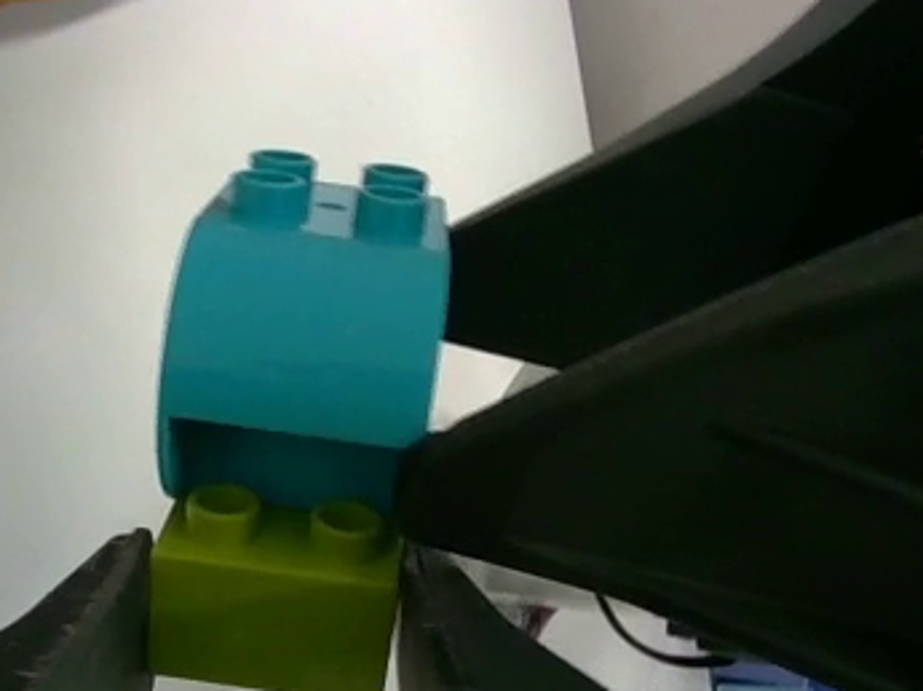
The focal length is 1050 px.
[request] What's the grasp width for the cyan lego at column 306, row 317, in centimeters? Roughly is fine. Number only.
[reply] 3
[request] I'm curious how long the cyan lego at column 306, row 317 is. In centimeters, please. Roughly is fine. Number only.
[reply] 4
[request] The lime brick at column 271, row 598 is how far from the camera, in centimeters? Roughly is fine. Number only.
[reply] 13
